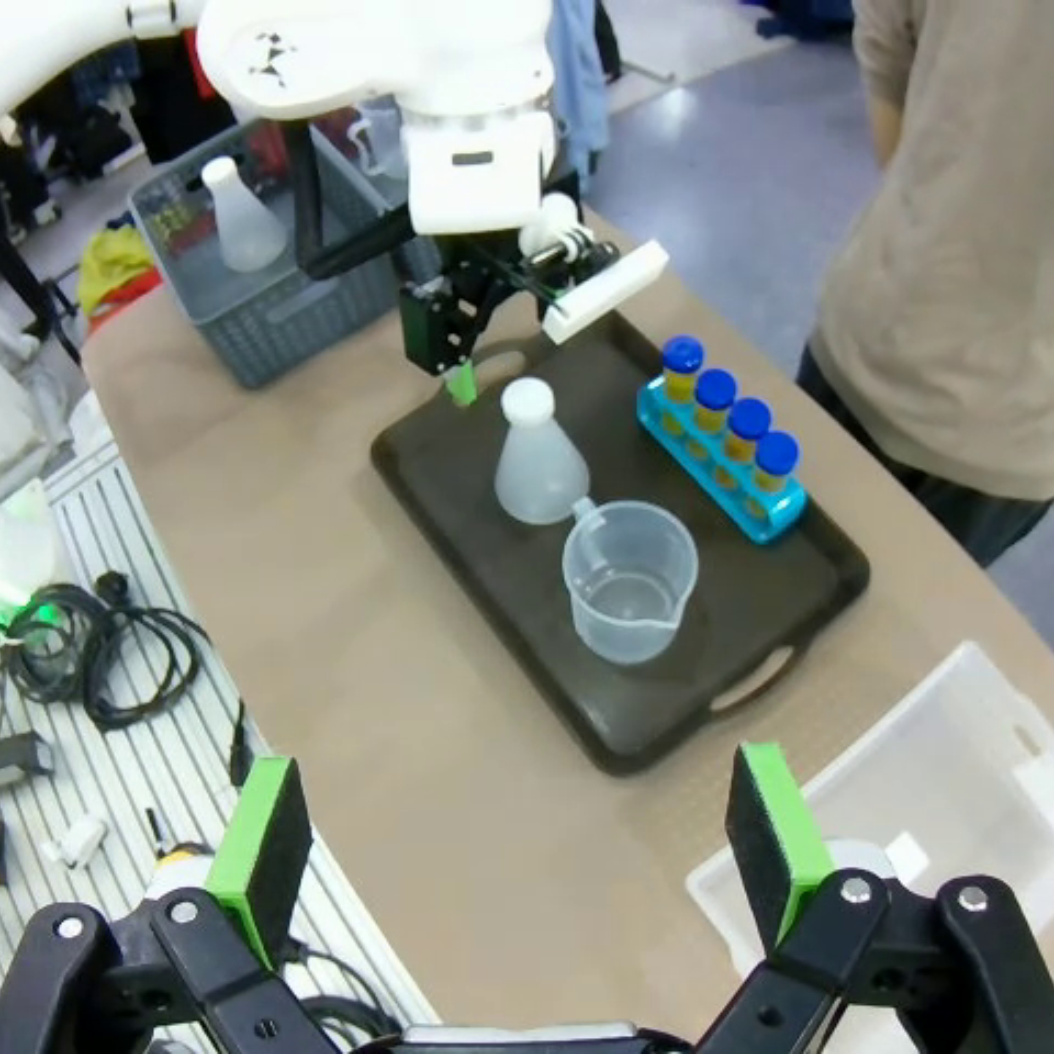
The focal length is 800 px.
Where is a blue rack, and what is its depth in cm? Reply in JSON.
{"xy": [780, 506], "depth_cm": 62.4}
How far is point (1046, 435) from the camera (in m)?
0.630
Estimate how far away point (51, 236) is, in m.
2.451
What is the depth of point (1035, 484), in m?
0.683
